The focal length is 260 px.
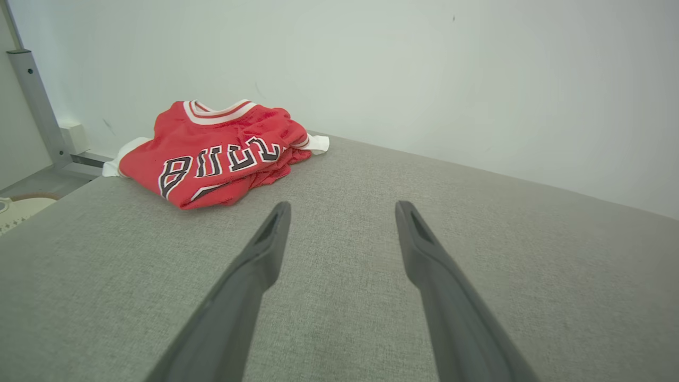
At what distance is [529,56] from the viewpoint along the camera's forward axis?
0.53 meters

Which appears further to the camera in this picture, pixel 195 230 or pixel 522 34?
pixel 522 34

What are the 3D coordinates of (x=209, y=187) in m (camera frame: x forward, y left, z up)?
(0.244, 0.124, 0.014)

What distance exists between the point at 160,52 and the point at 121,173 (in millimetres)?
511

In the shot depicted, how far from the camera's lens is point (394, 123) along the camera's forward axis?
63.4 centimetres

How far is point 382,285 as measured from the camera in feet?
0.71

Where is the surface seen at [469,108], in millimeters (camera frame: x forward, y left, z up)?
(593, -298, 218)

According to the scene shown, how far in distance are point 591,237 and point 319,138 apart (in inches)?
15.82

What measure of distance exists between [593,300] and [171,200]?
411 mm

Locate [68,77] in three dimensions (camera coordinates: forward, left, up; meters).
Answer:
(0.682, 0.773, 0.355)

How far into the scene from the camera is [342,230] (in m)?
0.26

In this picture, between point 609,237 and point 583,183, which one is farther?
point 583,183

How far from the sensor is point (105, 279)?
7.47 inches

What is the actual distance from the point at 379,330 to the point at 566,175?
0.72m

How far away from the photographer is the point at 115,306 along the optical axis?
0.18 metres

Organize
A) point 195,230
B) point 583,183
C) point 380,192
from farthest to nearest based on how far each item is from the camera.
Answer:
point 583,183, point 380,192, point 195,230

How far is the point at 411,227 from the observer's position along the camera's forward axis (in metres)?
0.09

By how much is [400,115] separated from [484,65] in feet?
0.66

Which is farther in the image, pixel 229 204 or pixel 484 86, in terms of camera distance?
pixel 484 86

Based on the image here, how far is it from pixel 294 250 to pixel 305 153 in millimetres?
174

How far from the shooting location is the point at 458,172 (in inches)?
16.94

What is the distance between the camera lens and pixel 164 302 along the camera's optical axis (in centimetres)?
18.4

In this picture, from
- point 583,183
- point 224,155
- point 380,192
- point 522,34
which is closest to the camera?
point 224,155
